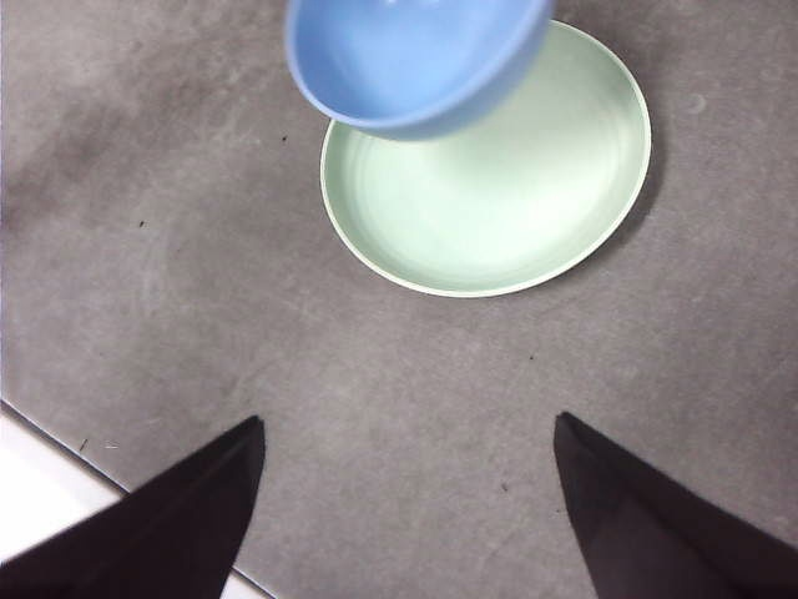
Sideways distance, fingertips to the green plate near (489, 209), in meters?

Roughly 0.05 meters right for the green plate near (489, 209).

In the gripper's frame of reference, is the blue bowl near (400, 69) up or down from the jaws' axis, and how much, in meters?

The up/down offset of the blue bowl near (400, 69) from the tool axis, in the tool frame, is 0.08 meters up.

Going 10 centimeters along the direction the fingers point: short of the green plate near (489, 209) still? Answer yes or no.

Yes.

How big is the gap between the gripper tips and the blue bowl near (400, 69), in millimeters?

About 247 millimeters from the blue bowl near (400, 69).

